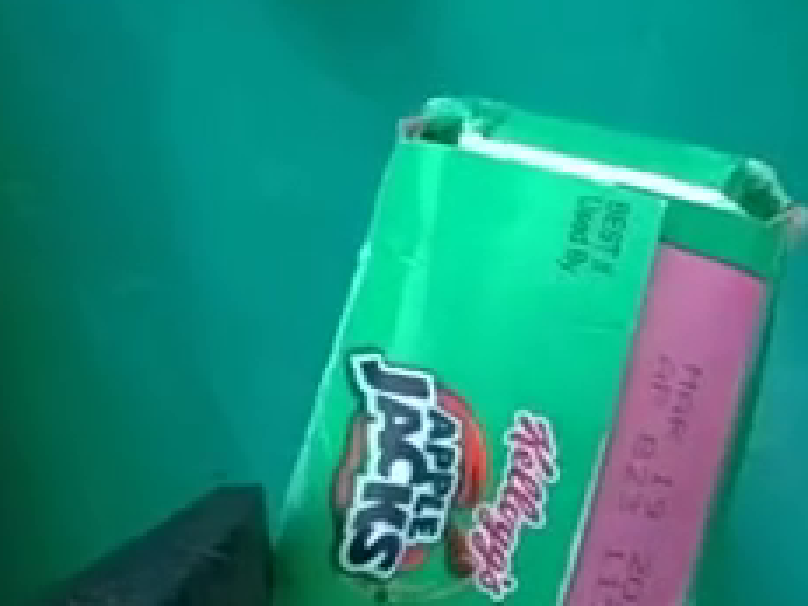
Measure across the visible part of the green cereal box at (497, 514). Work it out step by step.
Real span ≈ 3.8 cm
Endpoints: (302, 461), (694, 568)
Apparent span = √((694 - 302)² + (568 - 461)²) = 406 px
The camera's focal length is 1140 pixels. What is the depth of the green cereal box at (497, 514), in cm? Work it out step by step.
Depth = focal length × real span / apparent span = 1140 × 3.8 / 406 = 10.7 cm
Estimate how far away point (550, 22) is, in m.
0.237
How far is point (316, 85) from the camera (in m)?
0.240
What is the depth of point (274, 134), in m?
0.240
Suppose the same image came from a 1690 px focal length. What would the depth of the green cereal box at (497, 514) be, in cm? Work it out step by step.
Depth = focal length × real span / apparent span = 1690 × 3.8 / 406 = 15.8 cm
